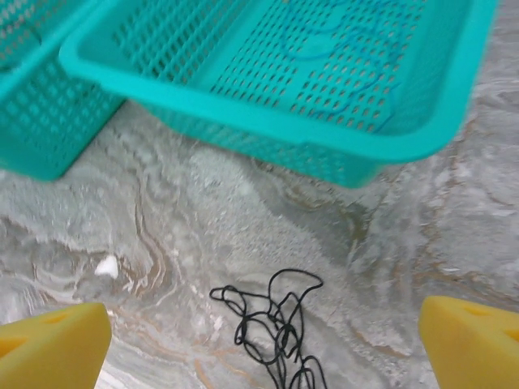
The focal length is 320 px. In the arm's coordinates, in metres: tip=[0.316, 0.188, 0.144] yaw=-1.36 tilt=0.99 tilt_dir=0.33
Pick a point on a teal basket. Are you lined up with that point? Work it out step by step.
Teal basket: at (332, 91)
Spot straight below the gripper: (300, 349)
Gap right in the image: about 0.049 m
Gap up in the image: about 0.218 m
Image right, in the arm's axes = (cos(yaw), sin(yaw)) = (cos(-1.36), sin(-1.36)) = (0.209, -0.978)
Image up, in the arm's axes = (-sin(yaw), cos(yaw)) = (0.978, 0.209)
Move = gap right * image right + gap up * image up = 0.049 * (0.209, -0.978) + 0.218 * (0.978, 0.209) = (0.223, -0.002) m
Target = tip + move = (0.316, 0.188) + (0.223, -0.002) = (0.539, 0.186) m
Distance to move = sqrt(0.223^2 + (-0.002)^2) = 0.223 m
Lined up (within 0.02 m)? 0.223 >= 0.02, so no
